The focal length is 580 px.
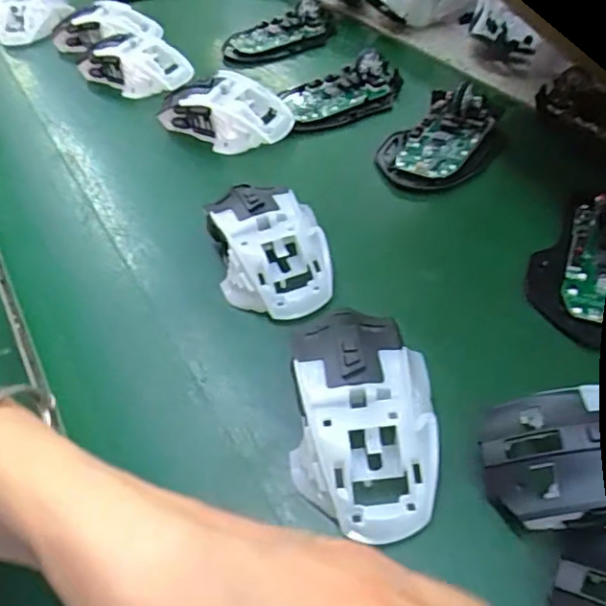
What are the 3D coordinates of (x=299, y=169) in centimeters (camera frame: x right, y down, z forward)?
(-0.3, -10.4, 45.5)

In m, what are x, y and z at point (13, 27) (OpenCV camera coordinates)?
(-0.315, -0.301, 0.636)

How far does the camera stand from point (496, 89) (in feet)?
1.575

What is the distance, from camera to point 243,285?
1.098ft

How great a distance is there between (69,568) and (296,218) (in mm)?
231

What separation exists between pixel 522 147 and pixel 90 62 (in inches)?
15.29

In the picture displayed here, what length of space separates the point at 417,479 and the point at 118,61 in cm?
45.2

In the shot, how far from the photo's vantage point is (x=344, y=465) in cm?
24.3

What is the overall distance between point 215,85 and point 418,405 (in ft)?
1.003

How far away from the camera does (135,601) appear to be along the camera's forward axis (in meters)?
0.145

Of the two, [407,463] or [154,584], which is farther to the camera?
[407,463]

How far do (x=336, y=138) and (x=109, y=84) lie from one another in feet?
0.782

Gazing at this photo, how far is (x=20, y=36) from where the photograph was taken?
62.9 cm

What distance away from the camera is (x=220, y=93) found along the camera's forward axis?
1.459ft

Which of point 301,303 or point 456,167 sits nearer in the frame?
point 301,303

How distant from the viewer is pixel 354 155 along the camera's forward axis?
43.6 cm

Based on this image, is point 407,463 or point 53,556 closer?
point 53,556

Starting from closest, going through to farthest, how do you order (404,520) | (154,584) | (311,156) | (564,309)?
(154,584)
(404,520)
(564,309)
(311,156)

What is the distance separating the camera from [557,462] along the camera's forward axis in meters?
0.232

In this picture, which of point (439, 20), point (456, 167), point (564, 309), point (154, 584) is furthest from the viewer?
point (439, 20)

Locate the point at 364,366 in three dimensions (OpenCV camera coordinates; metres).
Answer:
(0.028, 0.029, 0.260)

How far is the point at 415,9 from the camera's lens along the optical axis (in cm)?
53.3

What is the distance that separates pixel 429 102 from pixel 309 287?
0.671 ft
